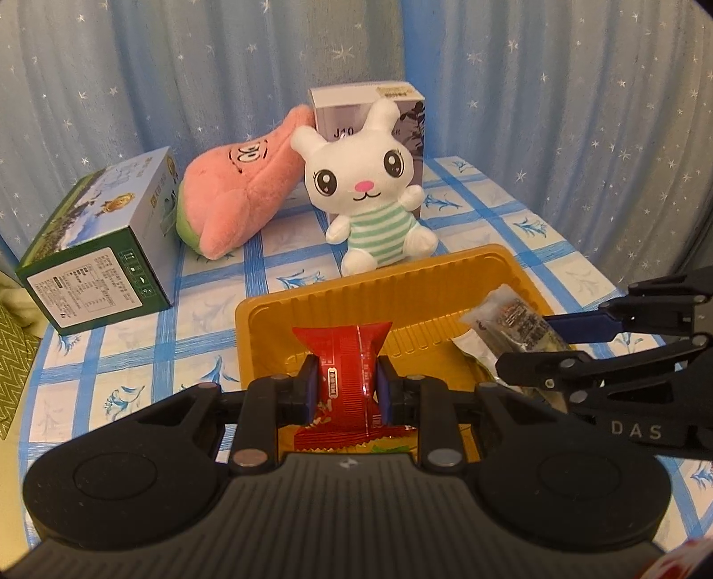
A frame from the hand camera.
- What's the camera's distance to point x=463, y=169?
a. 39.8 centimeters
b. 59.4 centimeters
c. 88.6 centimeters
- b. 59.4 centimeters
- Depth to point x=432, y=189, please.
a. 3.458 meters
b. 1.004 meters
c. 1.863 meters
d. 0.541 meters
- d. 0.541 meters
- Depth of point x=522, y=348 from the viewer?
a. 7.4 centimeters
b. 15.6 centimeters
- b. 15.6 centimeters
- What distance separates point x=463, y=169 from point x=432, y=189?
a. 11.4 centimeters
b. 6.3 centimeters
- a. 11.4 centimeters
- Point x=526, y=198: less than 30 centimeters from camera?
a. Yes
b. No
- b. No
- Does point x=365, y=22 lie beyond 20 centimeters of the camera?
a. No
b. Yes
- b. Yes
